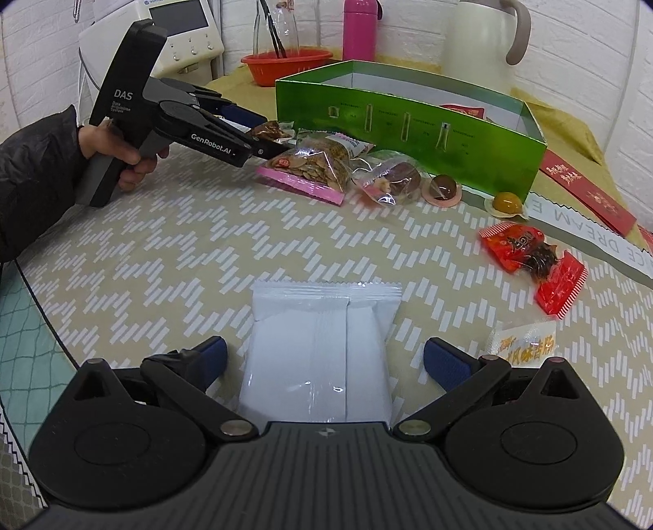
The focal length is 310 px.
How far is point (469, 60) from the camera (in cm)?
36.9
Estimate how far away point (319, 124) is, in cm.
29.9
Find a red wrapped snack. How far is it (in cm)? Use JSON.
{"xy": [535, 260], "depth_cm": 18.3}
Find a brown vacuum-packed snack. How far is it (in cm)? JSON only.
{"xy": [272, 131], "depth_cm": 28.2}
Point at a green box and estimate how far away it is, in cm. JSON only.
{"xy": [412, 126], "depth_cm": 25.3}
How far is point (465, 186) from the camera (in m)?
0.266
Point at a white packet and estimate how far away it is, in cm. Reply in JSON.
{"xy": [323, 354], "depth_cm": 13.3}
